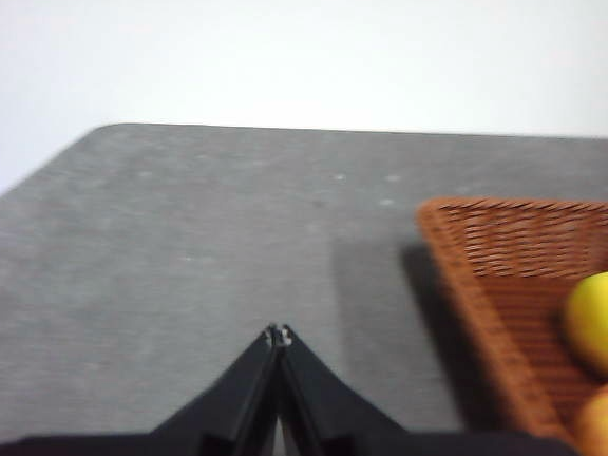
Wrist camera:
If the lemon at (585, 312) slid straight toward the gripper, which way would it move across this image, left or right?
left
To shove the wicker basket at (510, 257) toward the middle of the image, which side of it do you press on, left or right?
right
